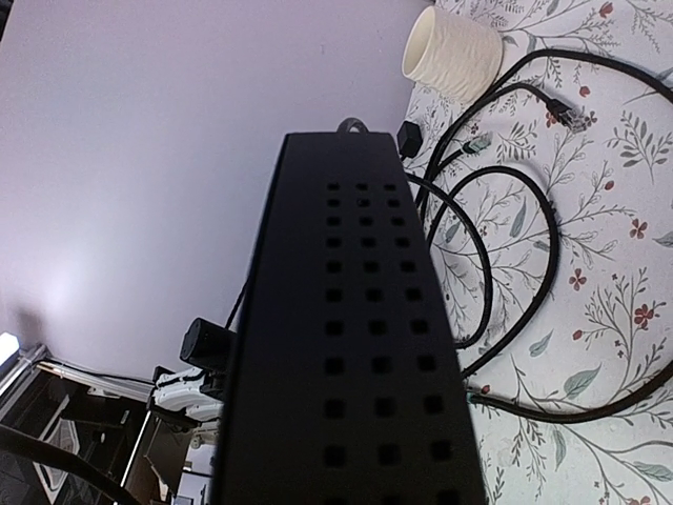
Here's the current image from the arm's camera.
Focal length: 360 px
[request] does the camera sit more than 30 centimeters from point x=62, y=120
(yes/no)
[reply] yes
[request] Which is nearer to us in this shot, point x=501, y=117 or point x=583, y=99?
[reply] point x=583, y=99
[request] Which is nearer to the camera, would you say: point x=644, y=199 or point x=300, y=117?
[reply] point x=644, y=199
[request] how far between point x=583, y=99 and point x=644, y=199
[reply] 9.9 centimeters
